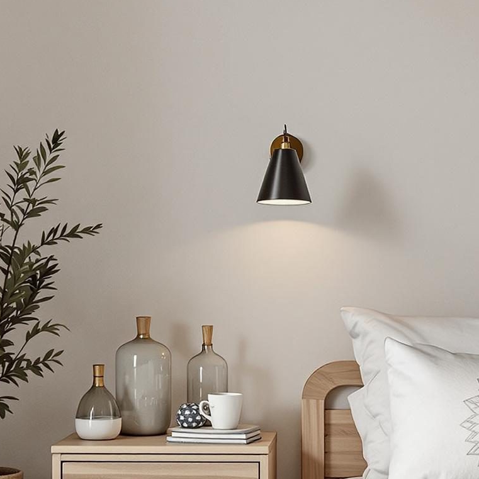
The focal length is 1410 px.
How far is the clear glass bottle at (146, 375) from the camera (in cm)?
350.4
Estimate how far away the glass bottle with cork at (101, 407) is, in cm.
344.1
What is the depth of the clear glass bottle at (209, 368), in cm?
356.4
